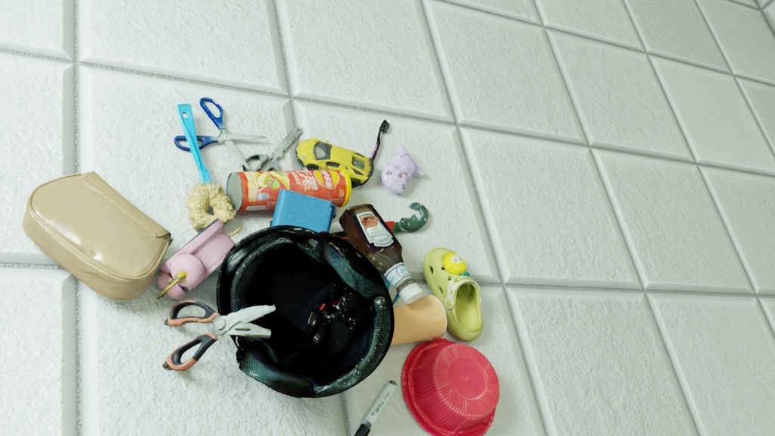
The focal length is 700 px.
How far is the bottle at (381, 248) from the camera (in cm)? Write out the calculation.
Edges: (348, 208), (420, 298)
Real size parallel to the image plane ≈ 19.8 cm
Apparent size = √((420 − 348)² + (298 − 208)²) = 115 px
Distance = focal length × real size ÷ apparent size = 700 × 19.8 ÷ 115 = 120.5 cm
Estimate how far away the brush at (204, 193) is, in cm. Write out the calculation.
Edges: (177, 105), (226, 222)
Real size parallel to the image plane ≈ 21.5 cm
Apparent size = √((226 − 177)² + (222 − 105)²) = 127 px
Distance = focal length × real size ÷ apparent size = 700 × 21.5 ÷ 127 = 118.5 cm
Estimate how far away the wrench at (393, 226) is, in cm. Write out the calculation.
Edges: (343, 237), (425, 206)
Real size parallel to the image plane ≈ 16.6 cm
Apparent size = √((425 − 343)² + (237 − 206)²) = 88 px
Distance = focal length × real size ÷ apparent size = 700 × 16.6 ÷ 88 = 132.0 cm
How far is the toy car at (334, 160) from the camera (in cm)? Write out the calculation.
Edges: (296, 147), (371, 176)
Real size parallel to the image plane ≈ 15.3 cm
Apparent size = √((371 − 296)² + (176 − 147)²) = 80 px
Distance = focal length × real size ÷ apparent size = 700 × 15.3 ÷ 80 = 133.9 cm
